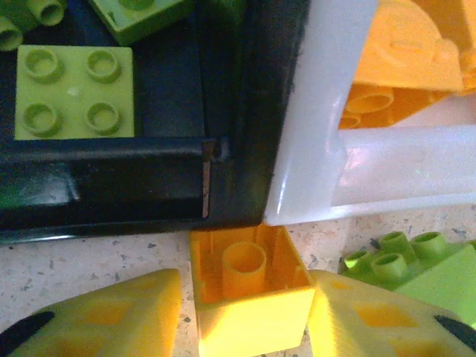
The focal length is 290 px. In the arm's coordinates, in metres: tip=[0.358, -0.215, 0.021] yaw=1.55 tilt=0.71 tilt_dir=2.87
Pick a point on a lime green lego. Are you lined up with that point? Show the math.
Lime green lego: at (75, 91)
Where the gripper would land if lowered vertically: (241, 284)
Gap right in the image ≈ -0.053 m
Gap up in the image ≈ 0.056 m
Image right, in the arm's axes = (cos(yaw), sin(yaw)) = (cos(1.55), sin(1.55)) = (0.021, 1.000)
Image up, in the arm's axes = (-sin(yaw), cos(yaw)) = (-1.000, 0.021)
Move = gap right × image right + gap up × image up = -0.053 × (0.021, 1.000) + 0.056 × (-1.000, 0.021) = (-0.057, -0.052) m
Goal = tip + move = (0.358, -0.215) + (-0.057, -0.052) = (0.301, -0.267) m
Distance to move = √((-0.057)² + (-0.052)²) = 0.077 m
Lined up (within 0.02 m)? 0.077 ≥ 0.02, so no
